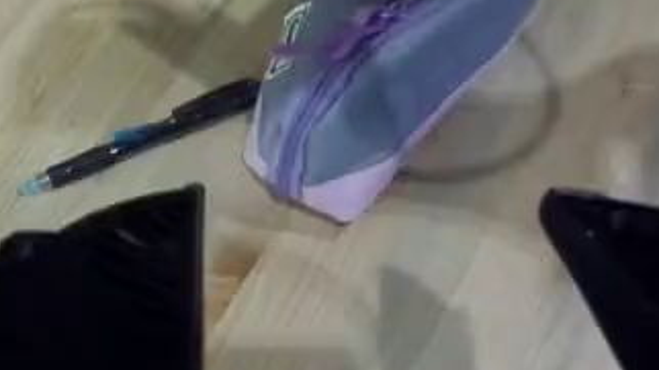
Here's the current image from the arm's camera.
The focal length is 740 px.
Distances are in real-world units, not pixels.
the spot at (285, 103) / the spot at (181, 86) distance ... 3.5 inches
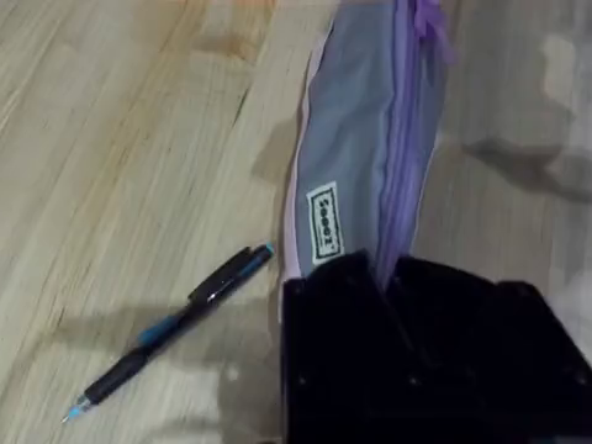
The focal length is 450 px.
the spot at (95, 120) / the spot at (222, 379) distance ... 7.2 inches
